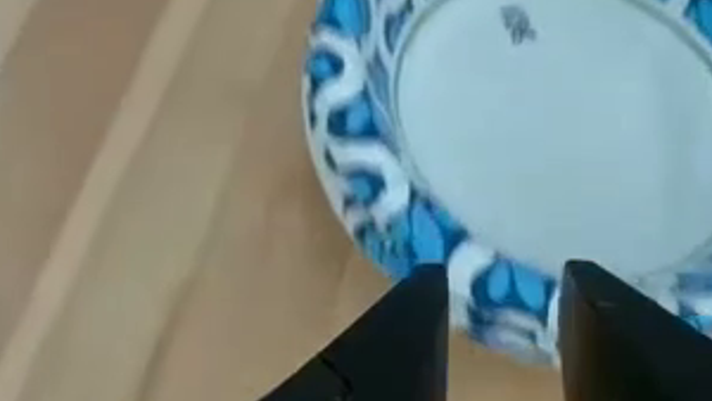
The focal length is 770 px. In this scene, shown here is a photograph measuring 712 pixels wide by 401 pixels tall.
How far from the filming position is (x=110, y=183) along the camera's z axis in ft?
0.904

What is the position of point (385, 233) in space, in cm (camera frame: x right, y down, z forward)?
(0.9, 0.9, 21.6)

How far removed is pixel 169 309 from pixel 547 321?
12.5cm

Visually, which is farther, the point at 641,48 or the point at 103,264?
the point at 641,48

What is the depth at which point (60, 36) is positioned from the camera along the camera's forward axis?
0.985 ft

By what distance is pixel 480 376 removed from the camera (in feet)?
0.830

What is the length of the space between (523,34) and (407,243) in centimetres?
12.3

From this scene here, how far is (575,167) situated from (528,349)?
0.091 m

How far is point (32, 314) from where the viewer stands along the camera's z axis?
10.08 inches

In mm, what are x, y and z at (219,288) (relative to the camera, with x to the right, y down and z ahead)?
(-44, 29, 262)

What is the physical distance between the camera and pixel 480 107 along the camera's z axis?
0.281 m

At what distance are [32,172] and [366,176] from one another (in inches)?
5.10

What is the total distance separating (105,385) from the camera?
248 mm

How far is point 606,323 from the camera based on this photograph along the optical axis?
83mm

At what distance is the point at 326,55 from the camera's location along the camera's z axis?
8.86 inches

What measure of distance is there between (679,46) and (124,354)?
0.756 ft

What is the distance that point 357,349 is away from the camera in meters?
0.076

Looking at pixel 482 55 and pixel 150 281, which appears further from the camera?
pixel 482 55

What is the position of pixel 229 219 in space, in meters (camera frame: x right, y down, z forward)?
(-0.043, 0.006, 0.272)

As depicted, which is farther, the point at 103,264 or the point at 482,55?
the point at 482,55

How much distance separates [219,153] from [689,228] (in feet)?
0.553
